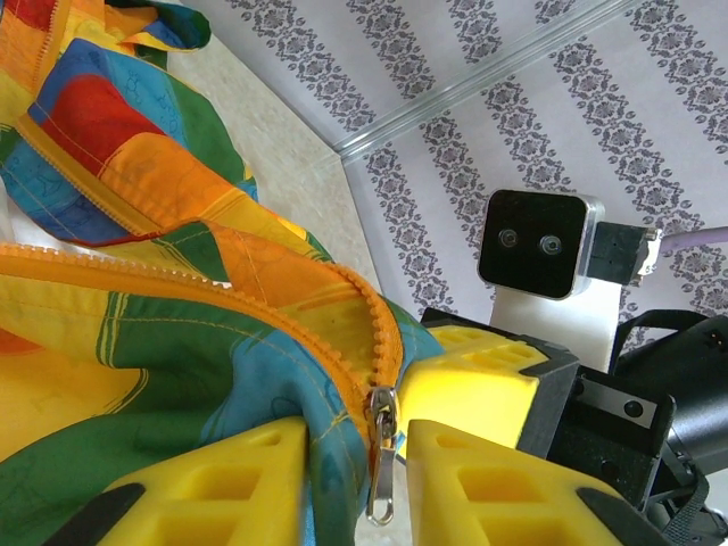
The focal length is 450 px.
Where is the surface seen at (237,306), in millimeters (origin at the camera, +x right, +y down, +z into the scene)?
(-28, 7, 106)

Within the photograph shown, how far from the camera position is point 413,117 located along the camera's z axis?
0.917 meters

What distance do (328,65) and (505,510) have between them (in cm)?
80.6

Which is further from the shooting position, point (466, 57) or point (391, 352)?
point (466, 57)

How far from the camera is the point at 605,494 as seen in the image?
2.49 inches

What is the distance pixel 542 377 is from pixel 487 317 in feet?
2.246

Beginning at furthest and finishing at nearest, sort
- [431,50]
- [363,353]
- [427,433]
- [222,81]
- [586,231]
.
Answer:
[431,50], [222,81], [586,231], [363,353], [427,433]

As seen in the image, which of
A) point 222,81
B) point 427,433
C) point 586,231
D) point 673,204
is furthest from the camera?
point 673,204

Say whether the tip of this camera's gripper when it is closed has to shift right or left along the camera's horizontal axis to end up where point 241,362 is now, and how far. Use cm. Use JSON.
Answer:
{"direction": "left", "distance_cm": 2.7}

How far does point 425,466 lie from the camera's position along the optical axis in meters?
0.073

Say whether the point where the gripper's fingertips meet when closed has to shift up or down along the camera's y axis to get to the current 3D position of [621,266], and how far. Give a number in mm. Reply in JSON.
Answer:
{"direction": "up", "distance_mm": 38}

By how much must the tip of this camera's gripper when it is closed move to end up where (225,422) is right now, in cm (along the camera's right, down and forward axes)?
(-3.0, -0.1, 0.7)

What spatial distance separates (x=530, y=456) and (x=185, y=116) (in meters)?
0.351

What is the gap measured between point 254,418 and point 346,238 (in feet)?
2.212

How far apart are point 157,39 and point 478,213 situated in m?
0.599

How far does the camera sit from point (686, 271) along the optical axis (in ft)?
2.160

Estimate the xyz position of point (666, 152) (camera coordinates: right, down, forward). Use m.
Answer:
(0.495, -0.198, 0.707)

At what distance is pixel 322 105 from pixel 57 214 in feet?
2.250

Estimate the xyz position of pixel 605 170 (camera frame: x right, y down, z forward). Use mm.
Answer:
(419, -179, 746)

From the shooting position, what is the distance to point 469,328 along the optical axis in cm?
17.2

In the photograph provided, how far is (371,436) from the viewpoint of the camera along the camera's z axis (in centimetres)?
9.0

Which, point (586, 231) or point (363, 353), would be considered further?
point (586, 231)

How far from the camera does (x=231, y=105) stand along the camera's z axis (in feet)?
1.876

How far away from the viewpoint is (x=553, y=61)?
32.25 inches

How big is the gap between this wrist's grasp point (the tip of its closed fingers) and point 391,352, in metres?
0.022

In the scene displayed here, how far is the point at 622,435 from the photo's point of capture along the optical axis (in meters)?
0.159

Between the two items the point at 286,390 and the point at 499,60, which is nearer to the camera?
the point at 286,390
